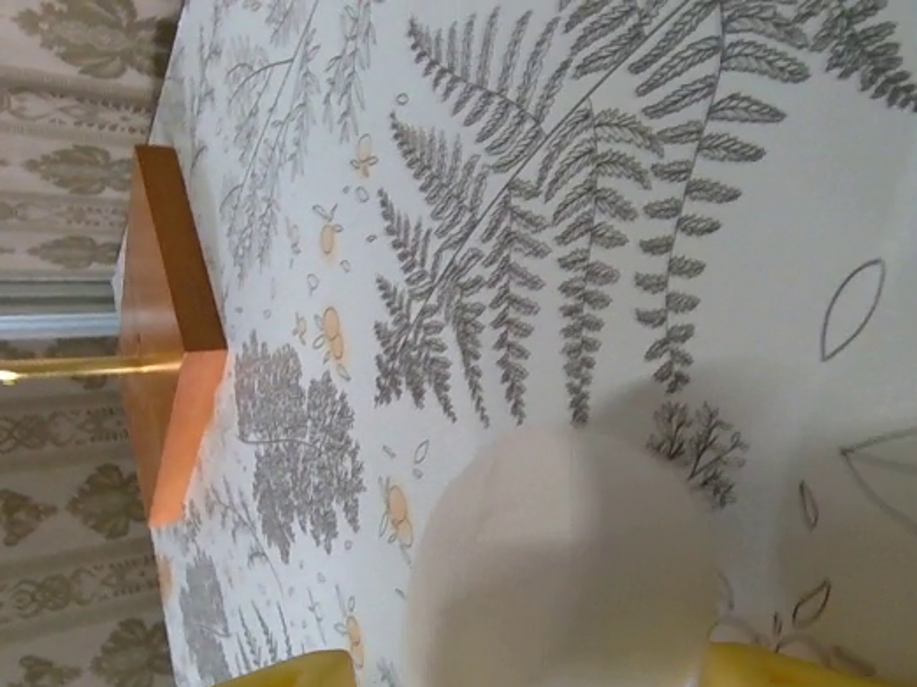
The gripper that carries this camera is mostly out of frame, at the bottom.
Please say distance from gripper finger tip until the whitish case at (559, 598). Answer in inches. That's about 0.5 in.
